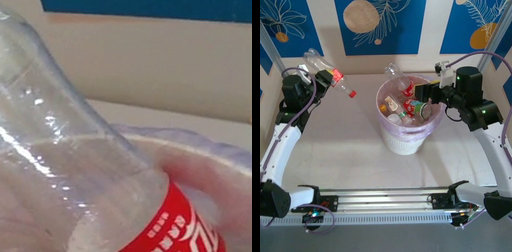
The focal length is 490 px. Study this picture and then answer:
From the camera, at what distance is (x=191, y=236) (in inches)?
8.85

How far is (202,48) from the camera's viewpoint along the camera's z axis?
0.63 meters

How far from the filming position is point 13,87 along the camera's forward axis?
199 millimetres

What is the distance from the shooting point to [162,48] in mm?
650

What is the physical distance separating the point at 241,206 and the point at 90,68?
0.52 m

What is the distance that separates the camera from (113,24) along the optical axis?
652 millimetres

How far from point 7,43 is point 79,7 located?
468mm

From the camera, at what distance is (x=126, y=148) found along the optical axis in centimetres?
22.3

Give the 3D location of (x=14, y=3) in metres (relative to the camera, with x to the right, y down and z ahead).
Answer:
(-0.154, -0.168, 0.687)

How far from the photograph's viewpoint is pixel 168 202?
0.22 meters

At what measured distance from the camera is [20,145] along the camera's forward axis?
0.20 m

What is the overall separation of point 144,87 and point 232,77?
0.12 meters

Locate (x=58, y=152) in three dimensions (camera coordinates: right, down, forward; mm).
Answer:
(-29, 11, 210)

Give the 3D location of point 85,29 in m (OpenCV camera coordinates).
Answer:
(-0.055, -0.126, 0.676)

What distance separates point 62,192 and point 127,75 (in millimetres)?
504

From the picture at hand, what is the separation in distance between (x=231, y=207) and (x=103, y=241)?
6.3cm

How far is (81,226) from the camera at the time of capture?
0.21 m

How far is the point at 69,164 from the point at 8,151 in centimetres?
2.7
